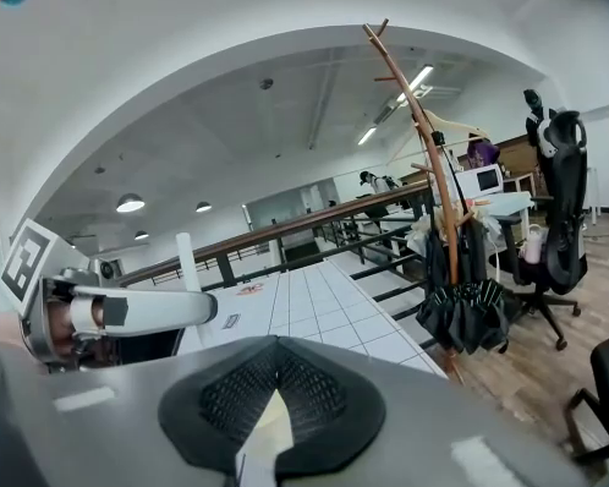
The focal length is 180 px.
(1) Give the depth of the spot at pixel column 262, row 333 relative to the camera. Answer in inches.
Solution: 16.0
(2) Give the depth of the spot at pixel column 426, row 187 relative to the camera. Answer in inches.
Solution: 38.3
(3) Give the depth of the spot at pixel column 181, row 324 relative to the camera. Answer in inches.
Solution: 3.9
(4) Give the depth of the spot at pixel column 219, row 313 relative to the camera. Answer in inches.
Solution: 22.6
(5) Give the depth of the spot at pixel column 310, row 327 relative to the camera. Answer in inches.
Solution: 15.3
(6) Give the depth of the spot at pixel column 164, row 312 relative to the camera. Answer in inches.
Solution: 3.7
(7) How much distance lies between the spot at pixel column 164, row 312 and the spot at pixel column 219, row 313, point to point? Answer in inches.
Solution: 22.0
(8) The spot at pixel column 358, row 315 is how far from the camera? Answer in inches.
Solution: 15.2
